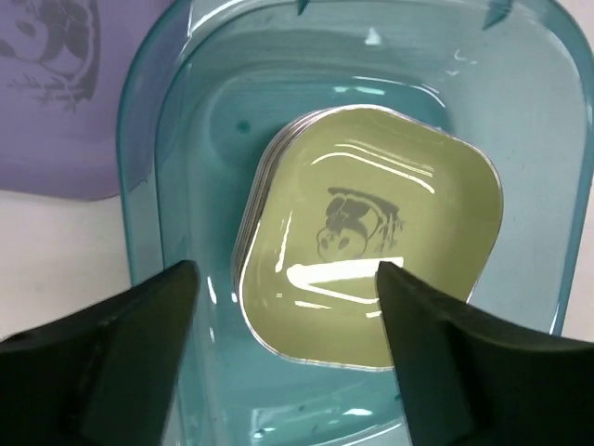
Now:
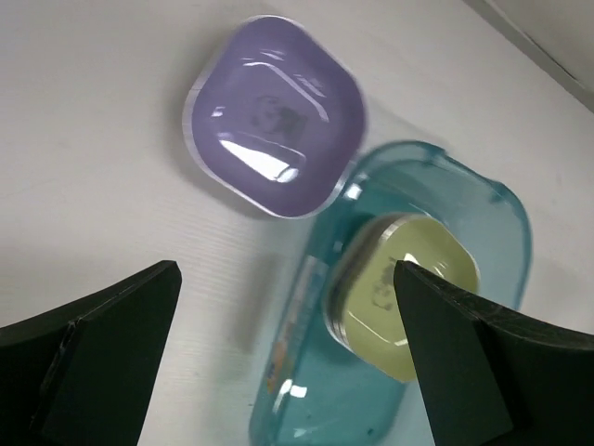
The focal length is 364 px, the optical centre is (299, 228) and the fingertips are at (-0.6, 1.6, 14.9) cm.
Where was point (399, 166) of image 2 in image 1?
[244, 26]
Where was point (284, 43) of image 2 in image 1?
out of view
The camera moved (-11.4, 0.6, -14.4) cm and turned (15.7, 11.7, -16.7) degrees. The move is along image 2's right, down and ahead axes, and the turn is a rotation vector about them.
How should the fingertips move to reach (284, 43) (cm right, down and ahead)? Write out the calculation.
Match in image 1: out of view, so can't triangulate
Depth ≈ 30.0 cm
Right of the camera ≈ -1.3 cm
Down from the camera ≈ -15.4 cm
Offset = (right, down, depth) − fingertips = (-1.3, -15.4, 30.0) − (-0.6, 1.6, 14.9) = (-0.7, -17.0, 15.1) cm
Between the fingers? no
